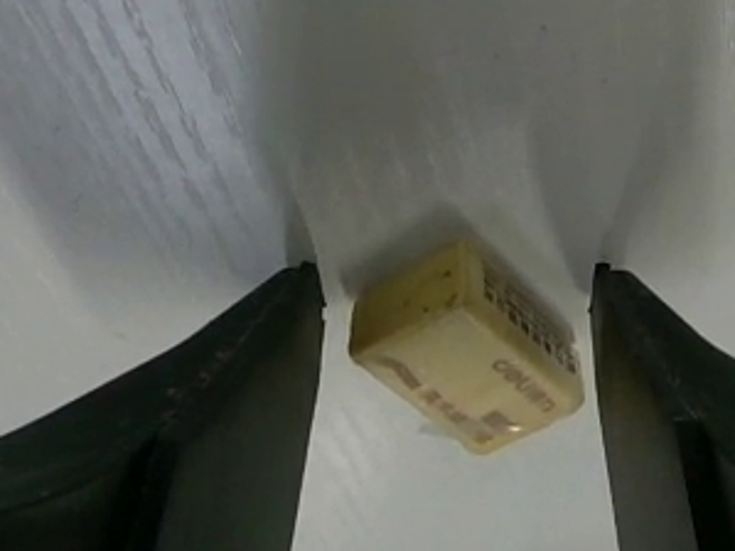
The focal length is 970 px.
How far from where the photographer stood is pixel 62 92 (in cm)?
13.1

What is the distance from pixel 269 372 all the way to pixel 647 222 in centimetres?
6.2

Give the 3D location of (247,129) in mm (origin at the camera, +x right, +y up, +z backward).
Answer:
(-16, 20, -133)

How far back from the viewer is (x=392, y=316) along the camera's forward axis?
0.481 feet

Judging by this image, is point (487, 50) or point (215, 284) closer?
point (487, 50)

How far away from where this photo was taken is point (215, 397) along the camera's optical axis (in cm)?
9.8

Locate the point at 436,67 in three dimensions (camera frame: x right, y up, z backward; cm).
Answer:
(0.9, 2.7, -12.5)

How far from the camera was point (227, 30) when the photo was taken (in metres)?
0.123

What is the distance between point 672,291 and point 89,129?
0.091 metres

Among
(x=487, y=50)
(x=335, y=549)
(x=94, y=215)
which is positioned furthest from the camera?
(x=335, y=549)

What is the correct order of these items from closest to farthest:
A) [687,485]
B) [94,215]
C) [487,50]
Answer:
1. [687,485]
2. [487,50]
3. [94,215]

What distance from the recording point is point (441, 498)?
7.59 inches

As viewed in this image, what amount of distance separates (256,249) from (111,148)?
0.026m

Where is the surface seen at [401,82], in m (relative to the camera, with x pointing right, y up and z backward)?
(0.005, 0.026, -0.127)

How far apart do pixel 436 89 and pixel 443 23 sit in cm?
1.0

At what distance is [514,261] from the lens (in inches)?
5.85

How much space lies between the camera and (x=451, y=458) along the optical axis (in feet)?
0.604

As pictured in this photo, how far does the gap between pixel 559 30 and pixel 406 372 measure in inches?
2.26

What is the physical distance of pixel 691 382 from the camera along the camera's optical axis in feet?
0.306

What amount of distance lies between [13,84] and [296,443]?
0.060 metres

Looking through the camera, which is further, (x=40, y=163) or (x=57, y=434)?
(x=40, y=163)

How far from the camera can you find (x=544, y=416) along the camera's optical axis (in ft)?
0.510

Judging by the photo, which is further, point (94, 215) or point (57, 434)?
point (94, 215)
